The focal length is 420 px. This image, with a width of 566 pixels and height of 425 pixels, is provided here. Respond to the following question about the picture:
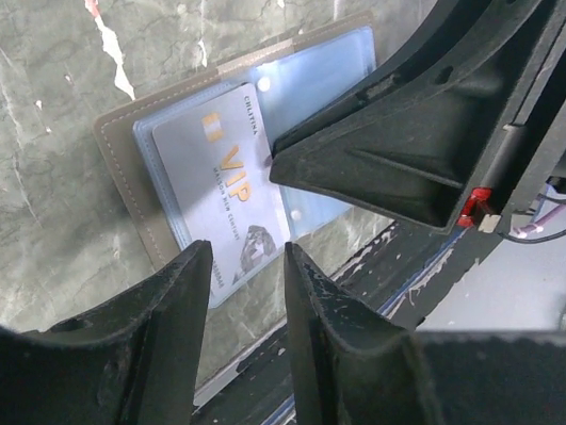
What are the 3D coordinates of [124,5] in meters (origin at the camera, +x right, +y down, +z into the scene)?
(-0.058, -0.076, 0.147)

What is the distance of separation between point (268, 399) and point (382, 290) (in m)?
0.116

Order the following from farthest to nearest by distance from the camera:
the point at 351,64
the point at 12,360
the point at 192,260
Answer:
1. the point at 351,64
2. the point at 192,260
3. the point at 12,360

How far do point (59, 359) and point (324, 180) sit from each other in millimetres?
151

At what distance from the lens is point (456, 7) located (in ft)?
0.559

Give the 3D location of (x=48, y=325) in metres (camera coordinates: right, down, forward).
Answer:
(-0.093, 0.045, 0.161)

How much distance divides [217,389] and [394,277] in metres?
0.160

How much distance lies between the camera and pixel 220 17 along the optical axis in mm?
173

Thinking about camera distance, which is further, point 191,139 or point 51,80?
point 191,139

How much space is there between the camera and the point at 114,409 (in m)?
0.063

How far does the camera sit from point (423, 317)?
36.6 cm

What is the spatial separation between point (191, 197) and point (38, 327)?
0.078 m

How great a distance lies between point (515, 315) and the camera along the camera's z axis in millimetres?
543

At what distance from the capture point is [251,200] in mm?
200

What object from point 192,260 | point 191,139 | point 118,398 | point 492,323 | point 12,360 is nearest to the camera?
point 12,360

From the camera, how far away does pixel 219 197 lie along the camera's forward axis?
0.187 meters

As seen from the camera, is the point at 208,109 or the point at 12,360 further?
the point at 208,109

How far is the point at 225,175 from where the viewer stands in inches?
7.31

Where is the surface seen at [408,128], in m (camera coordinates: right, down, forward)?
(0.051, -0.035, 0.173)

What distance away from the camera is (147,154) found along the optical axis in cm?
15.9

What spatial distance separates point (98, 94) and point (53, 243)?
59mm

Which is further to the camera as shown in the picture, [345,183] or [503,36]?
[345,183]
